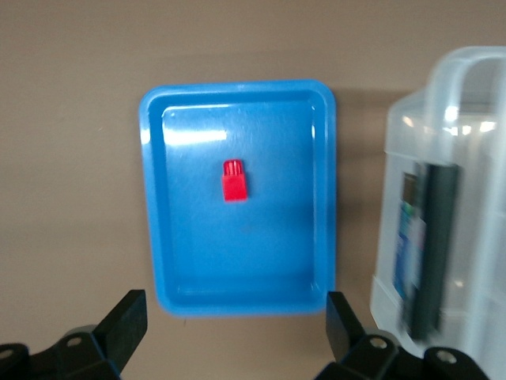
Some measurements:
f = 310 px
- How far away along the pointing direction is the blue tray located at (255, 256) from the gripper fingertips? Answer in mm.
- 303 millimeters
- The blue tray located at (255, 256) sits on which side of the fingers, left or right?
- right
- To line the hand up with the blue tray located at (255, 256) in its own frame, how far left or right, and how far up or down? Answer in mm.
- right by 10 millimeters / down by 62 millimeters
